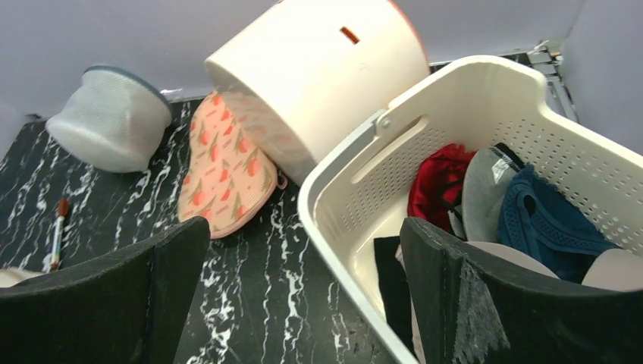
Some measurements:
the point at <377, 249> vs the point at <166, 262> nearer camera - the point at <166, 262>
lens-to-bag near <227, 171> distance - 20.5 inches
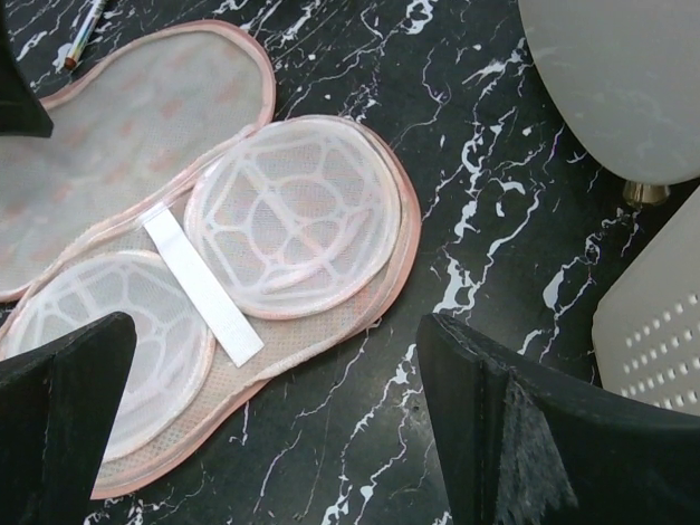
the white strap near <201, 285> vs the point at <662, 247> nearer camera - the point at <662, 247>
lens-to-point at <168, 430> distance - 11.0 inches
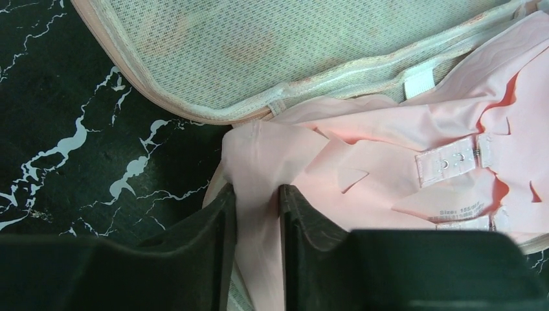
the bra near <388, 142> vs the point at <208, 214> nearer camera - the point at <208, 214>
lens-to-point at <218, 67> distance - 6.2 inches
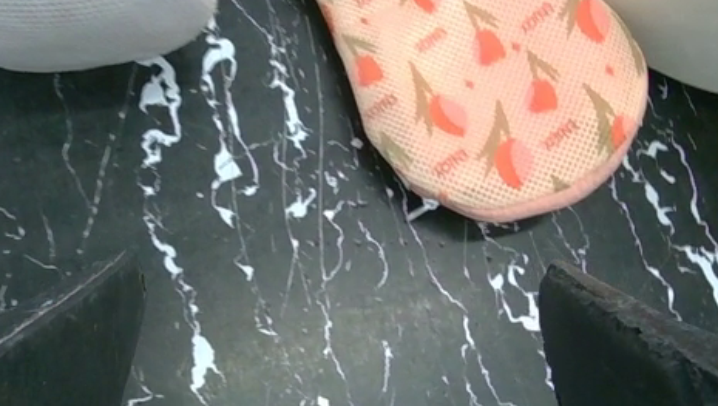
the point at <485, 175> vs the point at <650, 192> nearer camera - the point at <485, 175>
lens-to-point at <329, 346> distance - 14.3 inches
